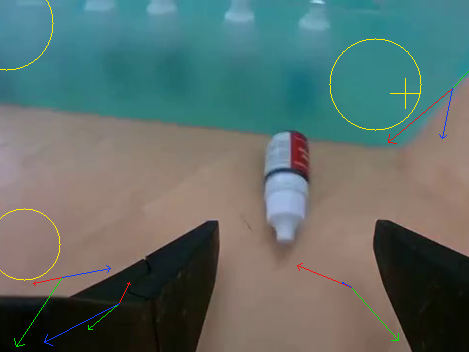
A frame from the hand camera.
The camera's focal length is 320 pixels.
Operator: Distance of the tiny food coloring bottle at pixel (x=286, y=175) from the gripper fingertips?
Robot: 1.0 inches
